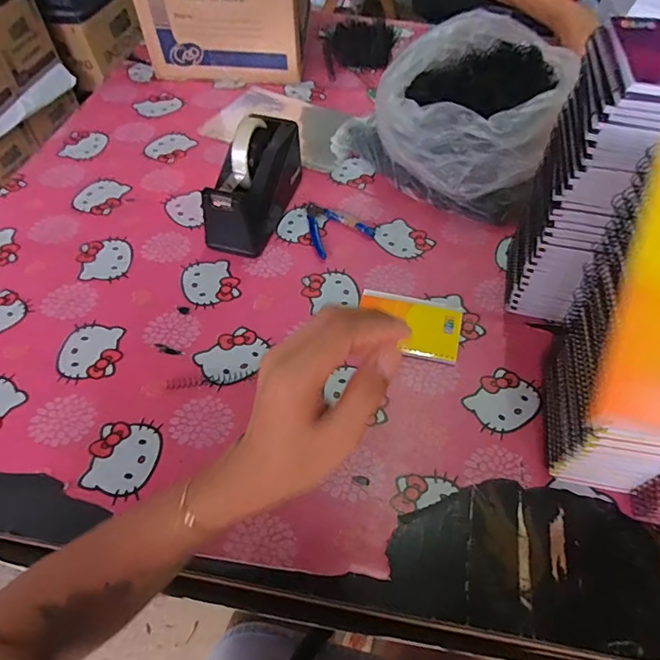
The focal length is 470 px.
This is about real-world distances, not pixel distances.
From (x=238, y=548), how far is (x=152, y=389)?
210 millimetres

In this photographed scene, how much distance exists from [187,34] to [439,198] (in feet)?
1.98

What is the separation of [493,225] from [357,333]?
1.704ft

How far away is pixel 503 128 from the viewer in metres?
0.62

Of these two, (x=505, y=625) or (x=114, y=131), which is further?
(x=114, y=131)

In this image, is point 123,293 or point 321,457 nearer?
point 321,457

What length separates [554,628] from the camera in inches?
15.01

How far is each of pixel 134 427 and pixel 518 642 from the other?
434 millimetres

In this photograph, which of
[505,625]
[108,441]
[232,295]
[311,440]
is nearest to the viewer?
[311,440]

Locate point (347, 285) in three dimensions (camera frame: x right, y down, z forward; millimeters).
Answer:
(26, -58, 647)

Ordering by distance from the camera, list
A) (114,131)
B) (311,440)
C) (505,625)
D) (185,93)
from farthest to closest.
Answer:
(185,93) > (114,131) > (505,625) > (311,440)

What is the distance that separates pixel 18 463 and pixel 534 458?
54.1 cm

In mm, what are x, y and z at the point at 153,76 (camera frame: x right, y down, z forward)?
(-351, -504, 1028)

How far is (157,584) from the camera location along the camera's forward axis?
0.32 m

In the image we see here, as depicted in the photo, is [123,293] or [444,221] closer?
[123,293]

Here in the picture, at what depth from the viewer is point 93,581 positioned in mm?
300

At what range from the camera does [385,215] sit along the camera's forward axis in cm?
73.6

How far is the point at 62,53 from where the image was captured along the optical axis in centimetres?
238.0

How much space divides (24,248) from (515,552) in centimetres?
74.9

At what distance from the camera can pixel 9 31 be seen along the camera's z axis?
2.04 m

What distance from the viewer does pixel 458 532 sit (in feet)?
1.43

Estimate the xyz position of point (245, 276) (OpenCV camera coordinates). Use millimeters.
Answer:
(-113, -70, 661)

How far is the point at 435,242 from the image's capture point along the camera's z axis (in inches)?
27.44
